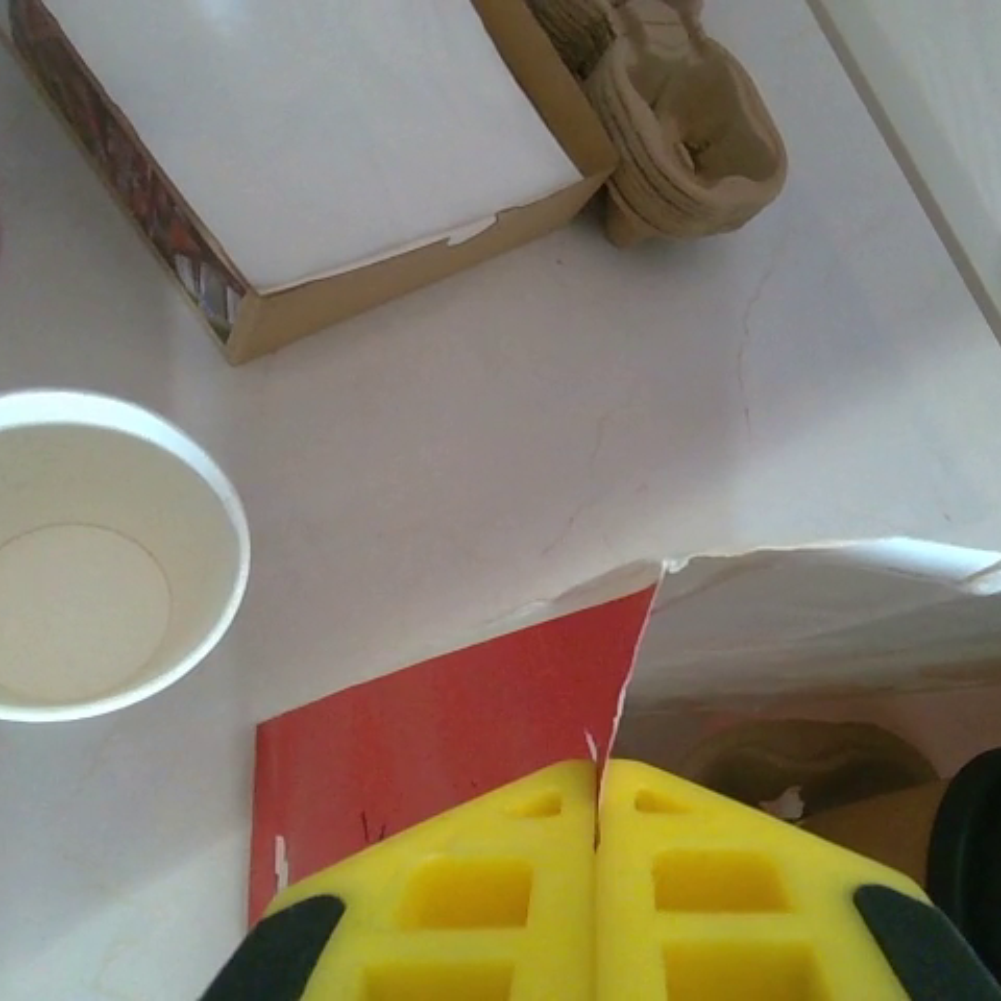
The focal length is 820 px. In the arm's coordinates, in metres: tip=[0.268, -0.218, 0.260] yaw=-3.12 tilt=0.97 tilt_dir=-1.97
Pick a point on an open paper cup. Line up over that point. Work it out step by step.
Open paper cup: pixel (63, 555)
Where the gripper would land: (250, 837)
Error right in the image: about -0.075 m
Error up in the image: about 0.091 m
Image right, in the arm's axes = (cos(yaw), sin(yaw)) = (cos(-3.12), sin(-3.12)) = (-1.000, -0.022)
Image up, in the arm's axes = (-sin(yaw), cos(yaw)) = (0.022, -1.000)
Move = error right * image right + error up * image up = -0.075 * (-1.000, -0.022) + 0.091 * (0.022, -1.000) = (0.077, -0.089) m
New position = tip + move = (0.268, -0.218) + (0.077, -0.089) = (0.345, -0.307) m
Distance to move = sqrt(0.077^2 + (-0.089)^2) = 0.118 m
Already lined up (within 0.02 m)? 0.118 >= 0.02, so no
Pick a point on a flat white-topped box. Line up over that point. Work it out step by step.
Flat white-topped box: pixel (315, 126)
Where the gripper would land: (250, 837)
Error right in the image: about -0.020 m (as if seen from straight overhead; perspective puts the point's pixel right of the landing spot)
Error up in the image: about 0.290 m
Image right, in the arm's axes = (cos(yaw), sin(yaw)) = (cos(-3.12), sin(-3.12)) = (-1.000, -0.022)
Image up, in the arm's axes = (-sin(yaw), cos(yaw)) = (0.022, -1.000)
Move = error right * image right + error up * image up = -0.020 * (-1.000, -0.022) + 0.290 * (0.022, -1.000) = (0.026, -0.290) m
New position = tip + move = (0.268, -0.218) + (0.026, -0.290) = (0.294, -0.508) m
Distance to move = sqrt(0.026^2 + (-0.290)^2) = 0.291 m
Already lined up (within 0.02 m)? 0.291 >= 0.02, so no
